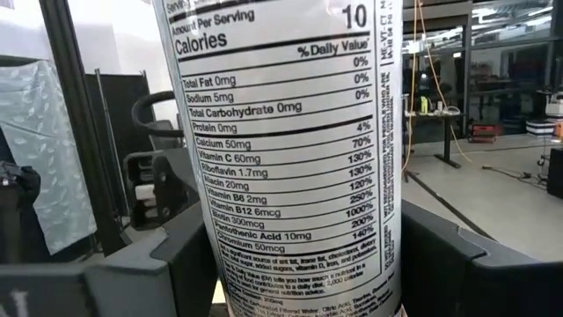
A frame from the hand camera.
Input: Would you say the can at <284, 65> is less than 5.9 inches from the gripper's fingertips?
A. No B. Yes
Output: B
